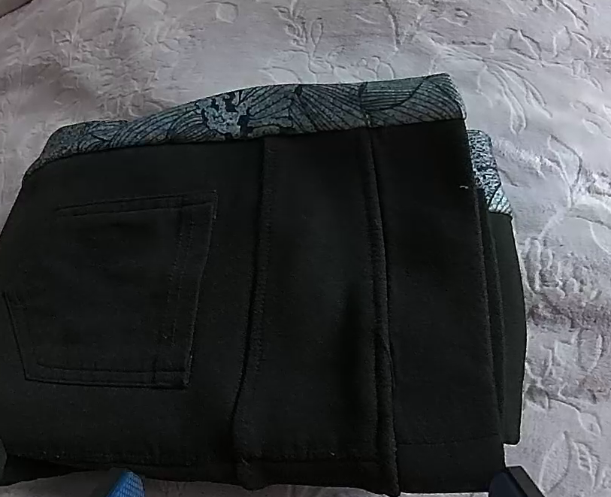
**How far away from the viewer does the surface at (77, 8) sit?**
~13.8 in

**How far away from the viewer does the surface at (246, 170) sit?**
~8.7 in

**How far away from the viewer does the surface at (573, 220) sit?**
~9.4 in

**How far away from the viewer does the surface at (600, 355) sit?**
~8.3 in

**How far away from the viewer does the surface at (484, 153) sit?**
~8.8 in

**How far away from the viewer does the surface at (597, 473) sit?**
~7.3 in

